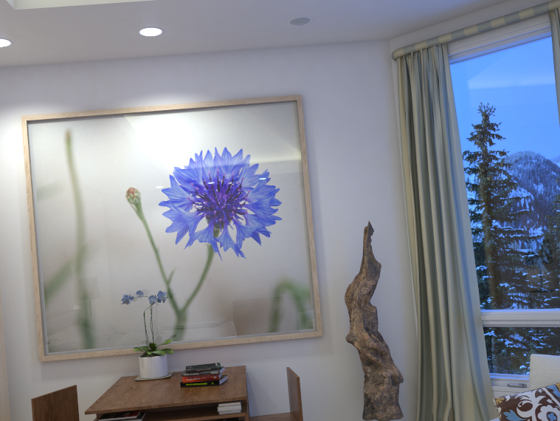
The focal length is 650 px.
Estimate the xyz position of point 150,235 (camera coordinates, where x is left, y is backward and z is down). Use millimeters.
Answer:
(773, -3896, 148)

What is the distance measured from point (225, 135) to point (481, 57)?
1.55 m

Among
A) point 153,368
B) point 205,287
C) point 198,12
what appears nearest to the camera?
point 198,12

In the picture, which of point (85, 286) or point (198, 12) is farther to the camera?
point (85, 286)

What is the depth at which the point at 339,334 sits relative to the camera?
3.93m

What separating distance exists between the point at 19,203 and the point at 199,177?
3.55ft

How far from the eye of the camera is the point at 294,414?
11.4 ft

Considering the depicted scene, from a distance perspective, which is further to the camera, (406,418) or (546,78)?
(406,418)

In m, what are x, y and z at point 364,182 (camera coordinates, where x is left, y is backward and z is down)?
(-0.52, -4.01, -0.17)

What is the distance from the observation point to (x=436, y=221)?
3779mm

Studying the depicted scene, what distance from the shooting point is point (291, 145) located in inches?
157

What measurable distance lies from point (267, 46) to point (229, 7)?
69 cm

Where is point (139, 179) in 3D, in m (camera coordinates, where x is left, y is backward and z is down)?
(0.84, -3.92, -0.18)

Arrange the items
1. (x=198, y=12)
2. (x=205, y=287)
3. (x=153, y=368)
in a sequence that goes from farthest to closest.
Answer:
1. (x=205, y=287)
2. (x=153, y=368)
3. (x=198, y=12)

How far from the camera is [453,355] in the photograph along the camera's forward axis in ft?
12.1

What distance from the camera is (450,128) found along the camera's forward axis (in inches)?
149

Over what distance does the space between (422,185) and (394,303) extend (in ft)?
2.40

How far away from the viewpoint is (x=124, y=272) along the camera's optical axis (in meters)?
3.87

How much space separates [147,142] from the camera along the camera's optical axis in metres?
3.94

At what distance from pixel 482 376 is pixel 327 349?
89 centimetres

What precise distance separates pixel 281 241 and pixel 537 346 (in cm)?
154

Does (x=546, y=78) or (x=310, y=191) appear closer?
(x=546, y=78)

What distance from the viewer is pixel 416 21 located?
3.80m
